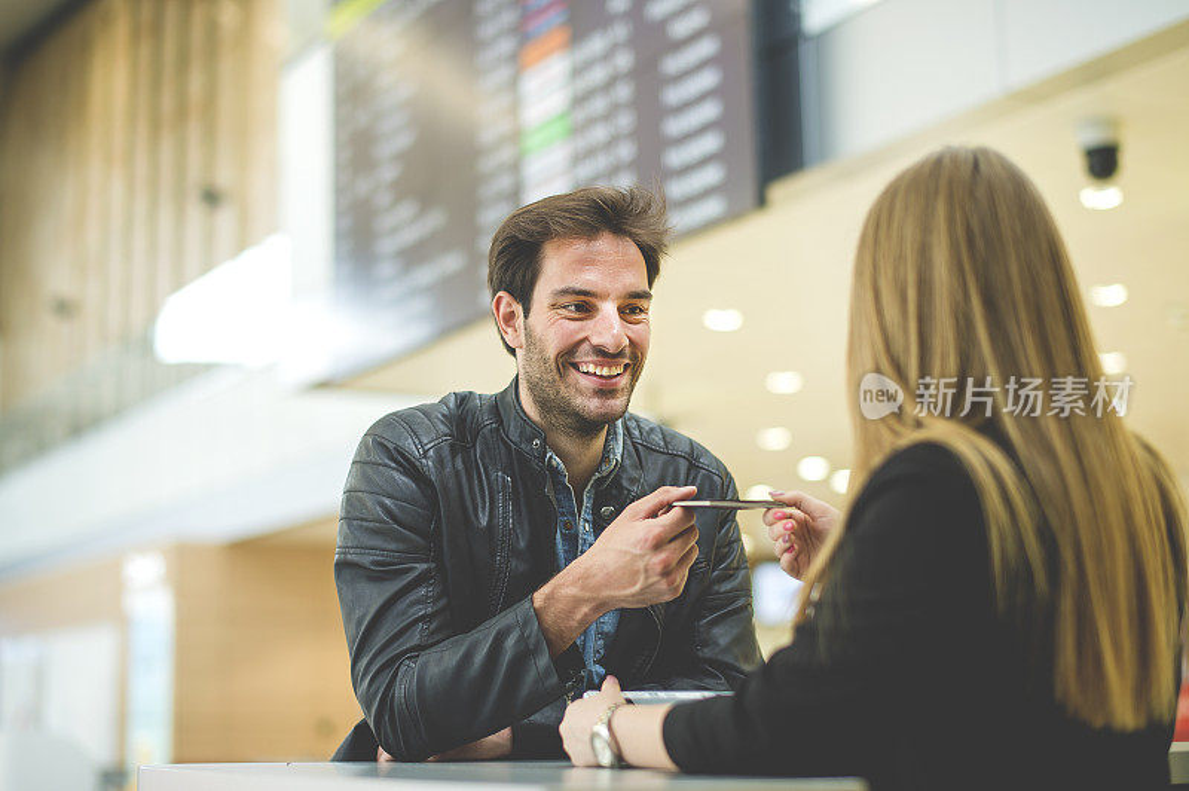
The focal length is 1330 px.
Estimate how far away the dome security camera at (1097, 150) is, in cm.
360.9
